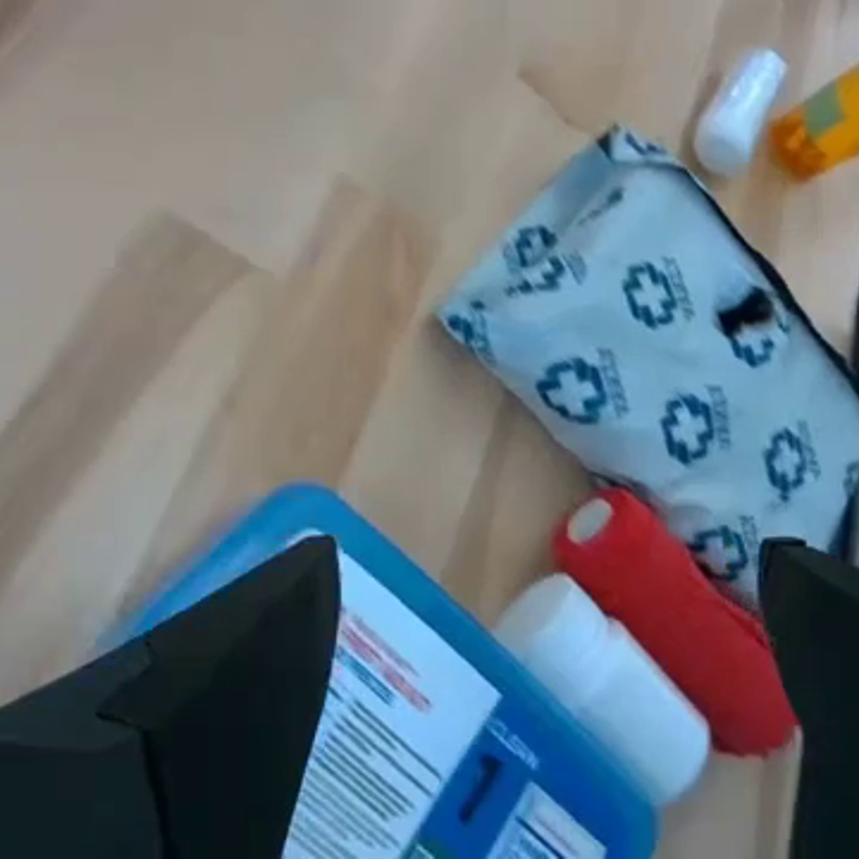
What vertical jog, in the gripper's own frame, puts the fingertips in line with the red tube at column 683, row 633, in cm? Down 10.2 cm
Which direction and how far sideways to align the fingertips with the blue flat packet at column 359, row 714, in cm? Left 4.2 cm
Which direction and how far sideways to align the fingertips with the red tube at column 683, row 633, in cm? Right 5.9 cm
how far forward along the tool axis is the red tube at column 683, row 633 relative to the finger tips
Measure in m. 0.136 m
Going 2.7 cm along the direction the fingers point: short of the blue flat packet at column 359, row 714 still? Yes
